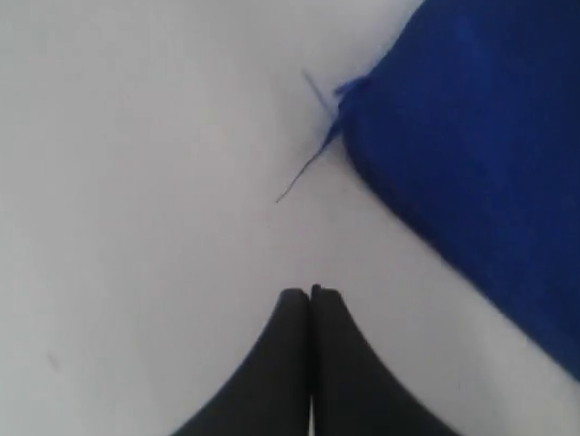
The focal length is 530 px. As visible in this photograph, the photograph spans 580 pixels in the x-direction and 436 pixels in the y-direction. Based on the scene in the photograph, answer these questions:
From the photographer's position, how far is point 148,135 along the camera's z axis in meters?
0.20

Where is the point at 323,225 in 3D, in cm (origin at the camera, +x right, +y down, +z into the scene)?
(1.4, 0.3, 21.3)

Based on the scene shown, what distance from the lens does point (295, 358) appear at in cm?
8.7

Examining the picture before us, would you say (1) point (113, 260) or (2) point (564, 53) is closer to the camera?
(1) point (113, 260)

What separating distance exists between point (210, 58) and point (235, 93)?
0.058 ft

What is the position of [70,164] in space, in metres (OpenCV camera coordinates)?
(-0.079, -0.019, 0.192)

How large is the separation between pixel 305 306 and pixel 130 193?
11.3 centimetres

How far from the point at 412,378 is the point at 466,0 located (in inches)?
6.36

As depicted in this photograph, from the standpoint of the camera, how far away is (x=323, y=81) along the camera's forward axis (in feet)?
0.72

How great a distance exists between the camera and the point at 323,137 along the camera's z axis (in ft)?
0.71

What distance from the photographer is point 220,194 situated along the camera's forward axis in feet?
0.67

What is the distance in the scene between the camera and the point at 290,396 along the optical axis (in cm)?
7.7

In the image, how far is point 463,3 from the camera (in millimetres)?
226

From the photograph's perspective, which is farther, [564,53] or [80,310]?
[564,53]

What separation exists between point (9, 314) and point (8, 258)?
1.8cm

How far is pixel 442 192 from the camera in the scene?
21.4 centimetres

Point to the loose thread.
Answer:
[329,139]
